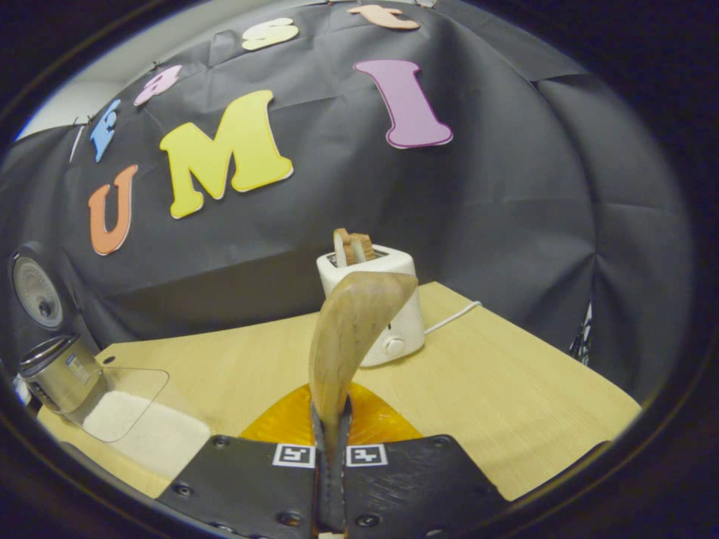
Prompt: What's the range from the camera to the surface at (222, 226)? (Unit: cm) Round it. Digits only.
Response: 50

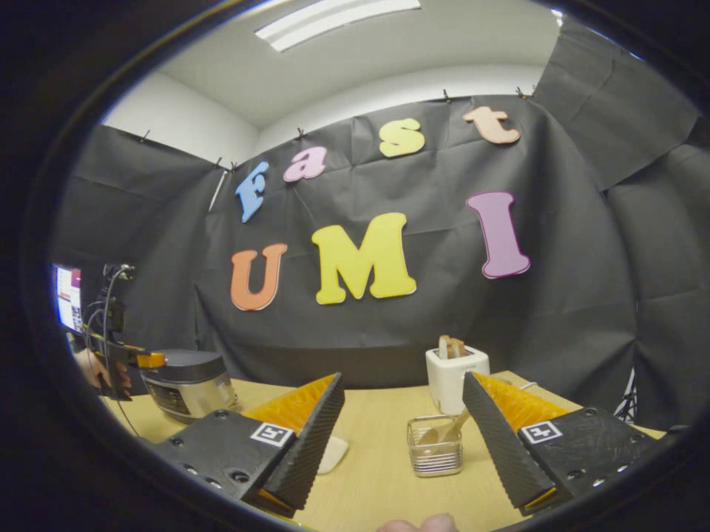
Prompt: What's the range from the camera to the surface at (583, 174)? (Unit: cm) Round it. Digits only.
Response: 52

